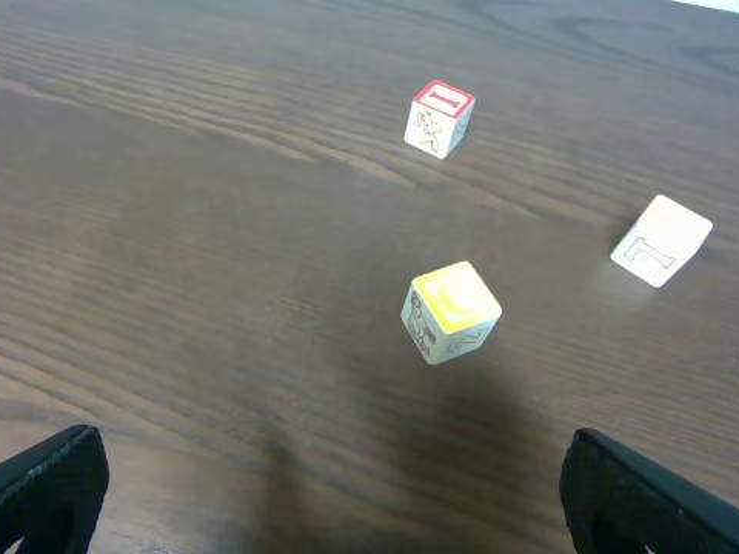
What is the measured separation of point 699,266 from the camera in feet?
0.95

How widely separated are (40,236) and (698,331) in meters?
0.34

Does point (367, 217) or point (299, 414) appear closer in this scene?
point (299, 414)

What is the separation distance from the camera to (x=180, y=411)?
200 millimetres

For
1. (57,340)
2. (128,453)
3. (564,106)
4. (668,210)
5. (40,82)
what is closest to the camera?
(128,453)

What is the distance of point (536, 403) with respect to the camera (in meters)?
0.23

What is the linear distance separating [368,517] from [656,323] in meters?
0.18

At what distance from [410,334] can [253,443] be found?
0.09 meters

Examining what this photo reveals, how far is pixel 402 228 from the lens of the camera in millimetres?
278

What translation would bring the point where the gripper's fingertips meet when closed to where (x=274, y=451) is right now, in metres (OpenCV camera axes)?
(-0.029, 0.036, 0.102)

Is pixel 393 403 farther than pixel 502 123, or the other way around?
pixel 502 123

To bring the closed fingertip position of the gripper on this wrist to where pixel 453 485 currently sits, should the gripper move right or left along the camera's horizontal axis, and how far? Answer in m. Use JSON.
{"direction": "right", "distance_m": 0.041}

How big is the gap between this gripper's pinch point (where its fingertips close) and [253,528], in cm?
10.8

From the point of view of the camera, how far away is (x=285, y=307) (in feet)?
0.78

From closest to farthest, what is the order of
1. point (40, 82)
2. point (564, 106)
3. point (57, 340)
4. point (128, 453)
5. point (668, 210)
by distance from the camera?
point (128, 453), point (57, 340), point (668, 210), point (40, 82), point (564, 106)

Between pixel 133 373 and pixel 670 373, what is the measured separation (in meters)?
0.24

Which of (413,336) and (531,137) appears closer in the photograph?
(413,336)

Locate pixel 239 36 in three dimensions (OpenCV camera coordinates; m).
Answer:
(-0.100, -0.185, 0.376)

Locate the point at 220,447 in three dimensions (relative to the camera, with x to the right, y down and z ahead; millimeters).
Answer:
(-59, 68, 194)

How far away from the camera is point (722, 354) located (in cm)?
25.6

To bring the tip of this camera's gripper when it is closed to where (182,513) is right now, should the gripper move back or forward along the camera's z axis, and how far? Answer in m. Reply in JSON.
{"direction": "forward", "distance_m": 0.083}

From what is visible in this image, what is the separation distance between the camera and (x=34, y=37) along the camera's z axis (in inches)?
13.53

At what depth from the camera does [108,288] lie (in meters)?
0.23

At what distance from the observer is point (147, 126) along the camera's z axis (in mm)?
301

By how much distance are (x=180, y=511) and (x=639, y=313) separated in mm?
234

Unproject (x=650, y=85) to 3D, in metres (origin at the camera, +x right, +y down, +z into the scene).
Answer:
(0.217, -0.149, 0.403)

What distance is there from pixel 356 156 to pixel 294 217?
0.212ft
